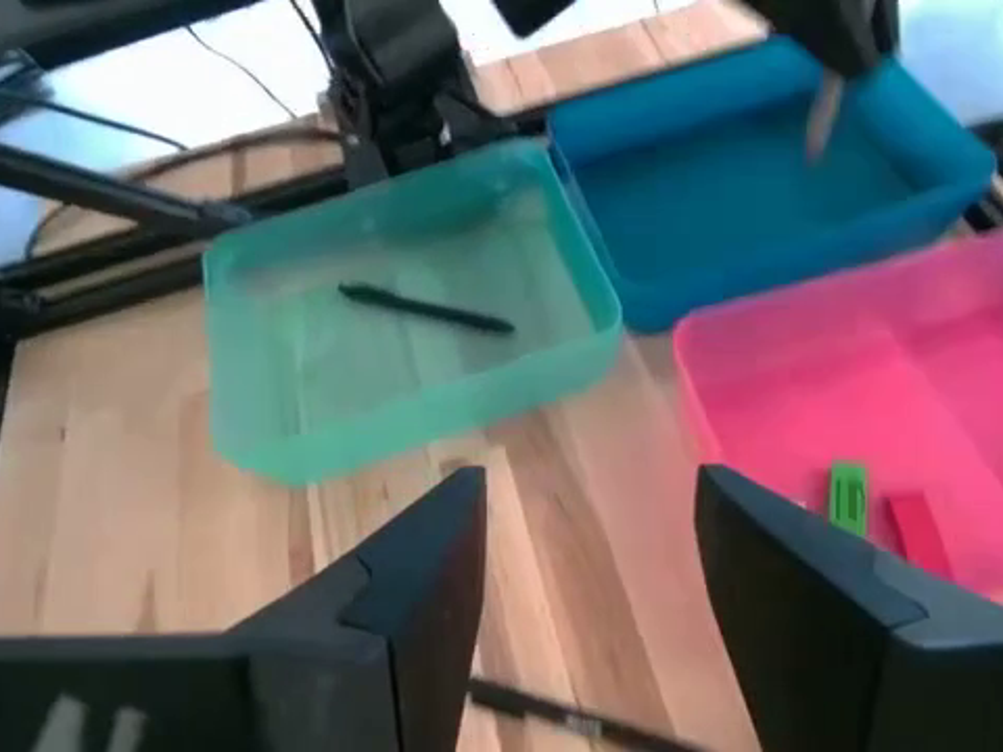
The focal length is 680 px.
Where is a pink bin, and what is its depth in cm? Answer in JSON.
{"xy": [970, 366], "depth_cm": 42.7}
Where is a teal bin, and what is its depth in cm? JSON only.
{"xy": [347, 379], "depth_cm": 48.6}
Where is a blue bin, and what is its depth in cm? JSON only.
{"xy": [724, 220], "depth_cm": 51.8}
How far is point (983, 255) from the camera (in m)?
0.409
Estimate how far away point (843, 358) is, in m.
0.443
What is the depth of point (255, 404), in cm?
46.0
